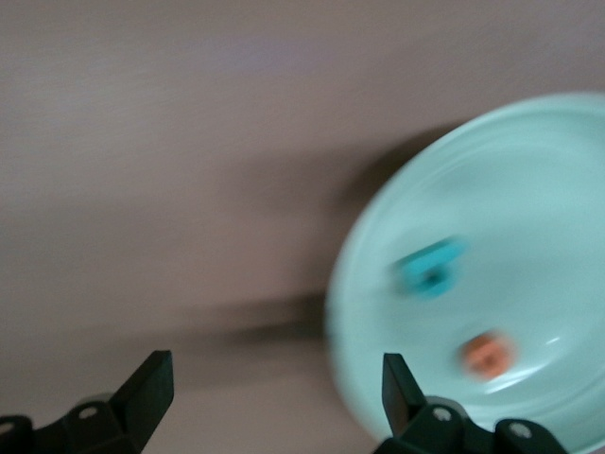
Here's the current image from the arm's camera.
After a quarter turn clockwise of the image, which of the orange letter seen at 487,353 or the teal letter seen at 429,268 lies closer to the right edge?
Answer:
the teal letter
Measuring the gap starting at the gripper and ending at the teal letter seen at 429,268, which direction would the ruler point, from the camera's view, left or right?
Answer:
right
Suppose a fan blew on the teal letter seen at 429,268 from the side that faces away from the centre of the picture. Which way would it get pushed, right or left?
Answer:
left
